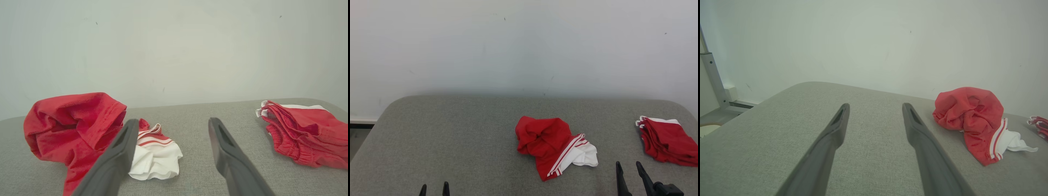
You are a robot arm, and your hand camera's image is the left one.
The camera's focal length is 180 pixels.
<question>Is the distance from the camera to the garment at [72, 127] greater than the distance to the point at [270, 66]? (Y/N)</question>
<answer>N</answer>
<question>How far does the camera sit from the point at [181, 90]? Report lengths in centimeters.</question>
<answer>~65.3 cm</answer>
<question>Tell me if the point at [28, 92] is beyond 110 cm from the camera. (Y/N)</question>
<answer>N</answer>
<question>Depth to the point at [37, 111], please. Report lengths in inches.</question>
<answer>~10.1 in</answer>
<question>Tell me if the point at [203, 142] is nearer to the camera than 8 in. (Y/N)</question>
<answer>N</answer>
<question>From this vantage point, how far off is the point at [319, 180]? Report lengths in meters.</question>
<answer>~0.214 m</answer>
